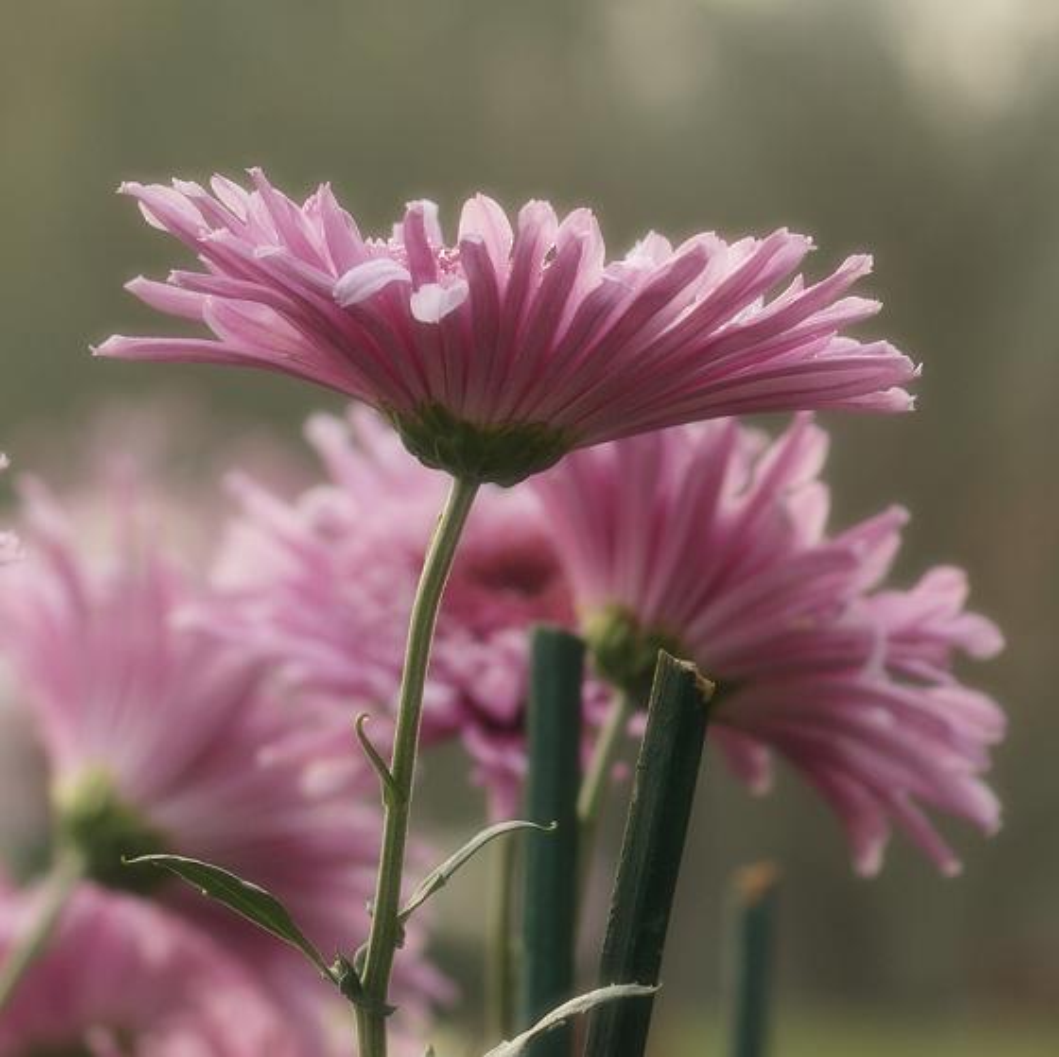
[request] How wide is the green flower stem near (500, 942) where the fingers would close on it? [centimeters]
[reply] 0.4 centimeters
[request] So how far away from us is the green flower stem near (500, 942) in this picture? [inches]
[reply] 18.7 inches
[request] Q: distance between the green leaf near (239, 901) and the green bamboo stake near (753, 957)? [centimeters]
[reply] 14.7 centimeters
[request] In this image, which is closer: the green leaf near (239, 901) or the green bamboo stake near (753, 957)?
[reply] the green leaf
